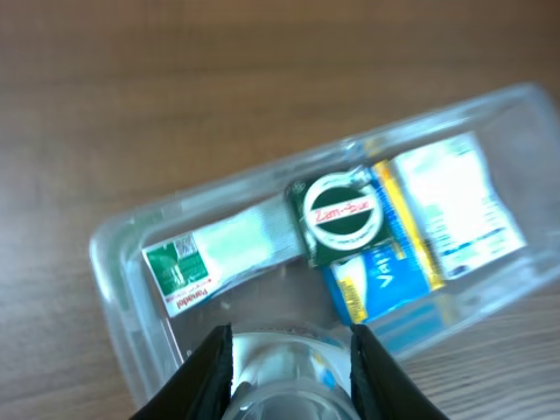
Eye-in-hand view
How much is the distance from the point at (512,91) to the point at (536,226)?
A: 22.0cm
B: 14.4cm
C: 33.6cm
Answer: B: 14.4cm
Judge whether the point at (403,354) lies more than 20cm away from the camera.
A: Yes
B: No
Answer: A: Yes
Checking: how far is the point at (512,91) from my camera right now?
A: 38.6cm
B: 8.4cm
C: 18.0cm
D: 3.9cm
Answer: A: 38.6cm
